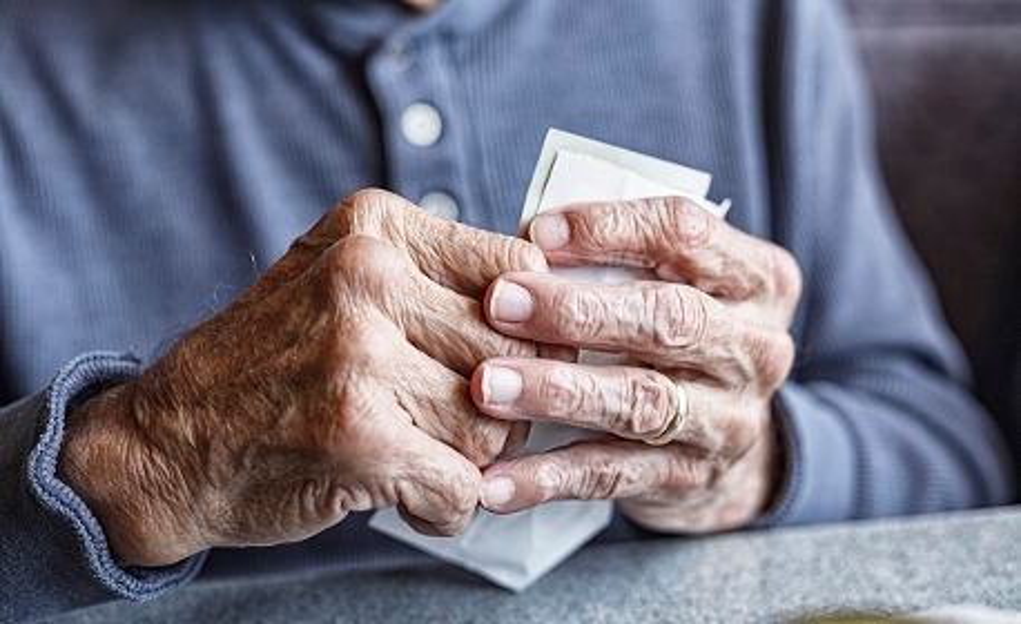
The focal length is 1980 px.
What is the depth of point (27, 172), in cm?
76.8
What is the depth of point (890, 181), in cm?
96.6
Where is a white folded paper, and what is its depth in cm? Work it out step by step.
Pixel: (558, 522)
Endpoints: (496, 580), (616, 148)
Apparent size = √((616 − 496)² + (580 − 148)²) = 448 px
Actual size ≈ 14.5 cm
Depth = focal length × actual size ÷ apparent size = 1980 × 14.5 ÷ 448 = 64.1 cm
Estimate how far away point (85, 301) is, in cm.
77.0
